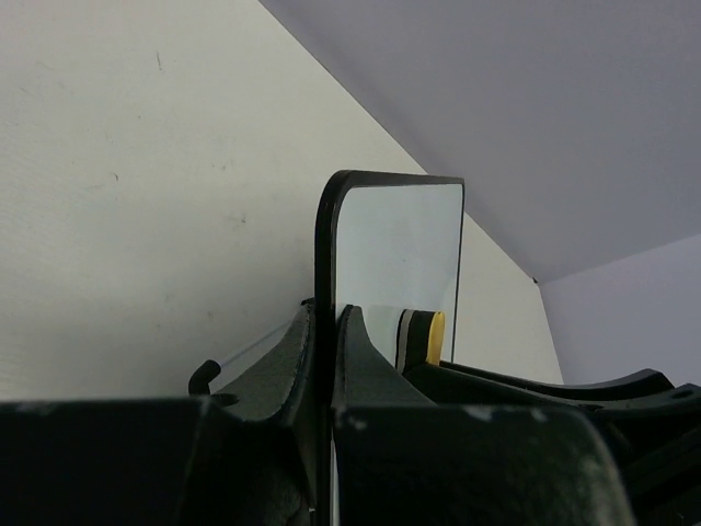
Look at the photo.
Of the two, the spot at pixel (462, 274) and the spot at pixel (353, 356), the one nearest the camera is the spot at pixel (353, 356).
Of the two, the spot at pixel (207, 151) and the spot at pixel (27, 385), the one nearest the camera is the spot at pixel (27, 385).
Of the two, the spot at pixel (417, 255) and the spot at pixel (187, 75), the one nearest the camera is the spot at pixel (417, 255).
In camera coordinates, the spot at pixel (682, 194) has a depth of 737 millimetres.
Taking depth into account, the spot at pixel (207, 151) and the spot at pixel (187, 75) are 68 millimetres apart.
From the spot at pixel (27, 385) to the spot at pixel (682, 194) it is 924 millimetres.
